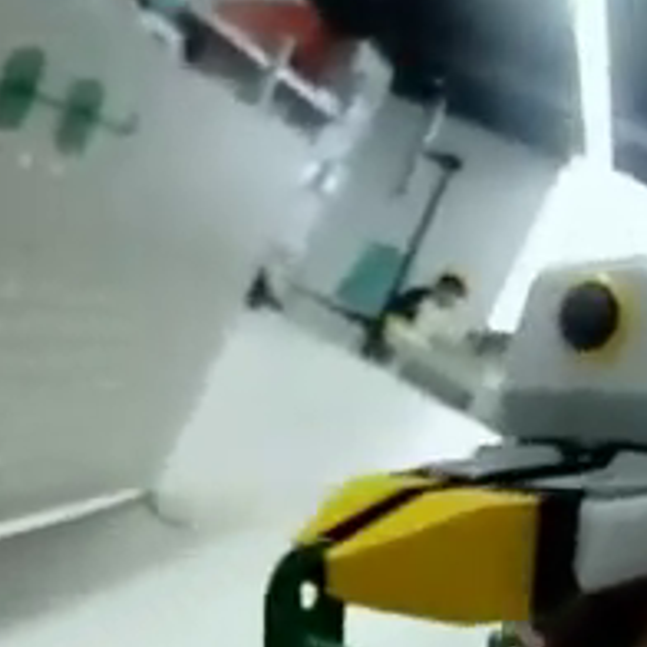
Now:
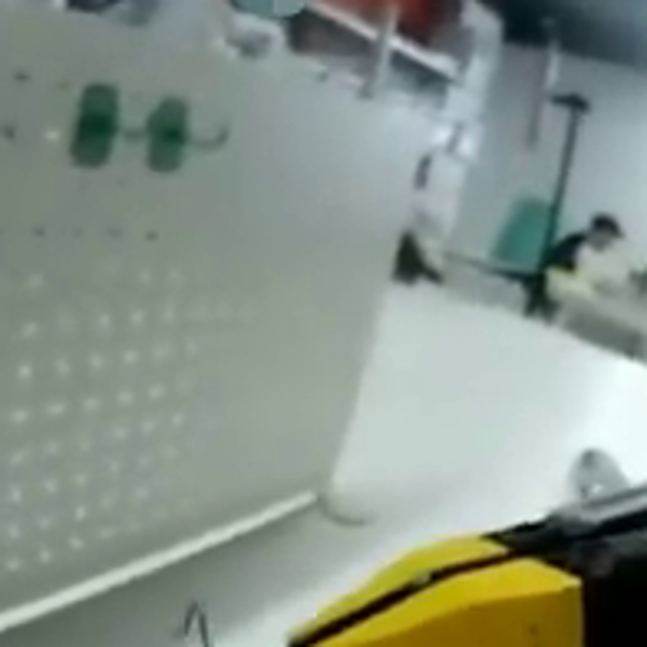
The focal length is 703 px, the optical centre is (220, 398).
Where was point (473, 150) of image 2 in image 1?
[336, 189]
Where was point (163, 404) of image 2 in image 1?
[19, 376]
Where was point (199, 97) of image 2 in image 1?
[115, 82]
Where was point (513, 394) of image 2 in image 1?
[341, 427]
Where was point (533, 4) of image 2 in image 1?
[428, 62]
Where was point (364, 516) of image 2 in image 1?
[187, 518]
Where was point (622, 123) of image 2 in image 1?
[489, 189]
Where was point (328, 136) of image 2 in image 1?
[222, 146]
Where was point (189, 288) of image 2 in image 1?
[65, 266]
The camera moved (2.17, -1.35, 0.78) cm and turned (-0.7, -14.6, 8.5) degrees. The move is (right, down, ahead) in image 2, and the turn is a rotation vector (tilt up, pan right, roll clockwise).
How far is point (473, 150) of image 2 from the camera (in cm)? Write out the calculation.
Match in image 1: (336, 189)
Lens distortion: too large to triangulate
Estimated depth ≈ 480.5 cm
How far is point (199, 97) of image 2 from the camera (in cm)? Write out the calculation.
Match in image 1: (115, 82)
Lens distortion: too large to triangulate
Estimated depth ≈ 38.1 cm
